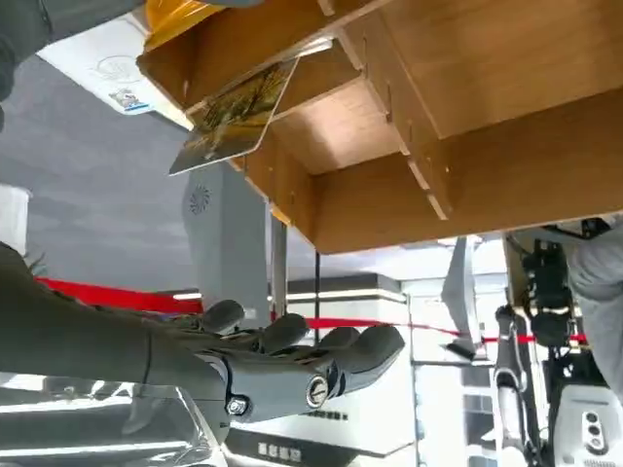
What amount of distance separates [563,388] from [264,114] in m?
1.834

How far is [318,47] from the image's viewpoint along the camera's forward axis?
7.20 inches

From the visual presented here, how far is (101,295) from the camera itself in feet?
3.308

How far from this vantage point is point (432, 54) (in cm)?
22.1

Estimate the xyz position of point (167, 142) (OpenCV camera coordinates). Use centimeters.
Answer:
(-73.4, -46.5, 209.6)

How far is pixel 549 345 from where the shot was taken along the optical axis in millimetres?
1670

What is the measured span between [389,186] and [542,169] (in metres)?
0.084

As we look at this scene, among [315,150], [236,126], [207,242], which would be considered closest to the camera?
[236,126]

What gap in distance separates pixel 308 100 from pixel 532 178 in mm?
126

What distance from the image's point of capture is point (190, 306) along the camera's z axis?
1228 mm

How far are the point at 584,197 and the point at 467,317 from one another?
3.453 meters

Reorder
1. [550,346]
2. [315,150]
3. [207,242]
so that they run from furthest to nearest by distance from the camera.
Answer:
[550,346]
[207,242]
[315,150]

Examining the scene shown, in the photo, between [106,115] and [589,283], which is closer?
[589,283]

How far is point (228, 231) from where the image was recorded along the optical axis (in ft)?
4.073

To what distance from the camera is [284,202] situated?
283 millimetres

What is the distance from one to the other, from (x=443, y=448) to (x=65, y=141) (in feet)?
17.137

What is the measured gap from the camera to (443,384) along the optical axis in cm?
545.8

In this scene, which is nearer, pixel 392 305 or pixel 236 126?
pixel 236 126

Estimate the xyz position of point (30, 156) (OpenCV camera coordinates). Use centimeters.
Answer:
(-157.4, -43.6, 222.2)

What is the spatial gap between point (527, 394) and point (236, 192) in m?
1.426

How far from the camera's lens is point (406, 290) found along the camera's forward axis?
6026mm

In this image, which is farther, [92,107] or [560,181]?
[92,107]

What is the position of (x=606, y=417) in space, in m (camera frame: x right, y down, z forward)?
(0.997, 0.627, 1.505)
